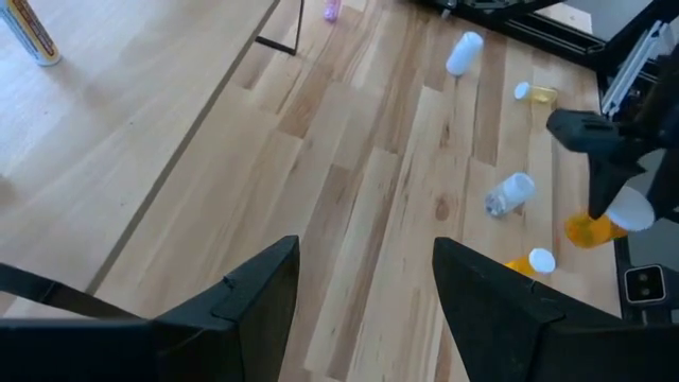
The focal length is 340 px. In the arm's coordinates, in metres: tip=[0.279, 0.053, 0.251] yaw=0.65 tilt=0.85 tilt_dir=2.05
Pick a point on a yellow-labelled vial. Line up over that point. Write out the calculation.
Yellow-labelled vial: at (32, 25)
Where the gripper would land: (301, 337)
Gap right in the picture ≈ -0.204 m
Gap up in the picture ≈ 0.171 m
Picture right, in the arm's axes = (cos(yaw), sin(yaw)) = (cos(0.65), sin(0.65)) = (0.796, 0.605)
Picture up, in the arm's axes = (-sin(yaw), cos(yaw)) = (-0.605, 0.796)
Move = gap right · picture right + gap up · picture up = -0.204 · (0.796, 0.605) + 0.171 · (-0.605, 0.796) = (-0.266, 0.013) m
Target = tip + move = (0.279, 0.053) + (-0.266, 0.013) = (0.013, 0.066) m
Length of the move = √((-0.266)² + 0.013²) = 0.266 m
Lined up before moving (within 0.02 m)? 0.266 ≥ 0.02, so no
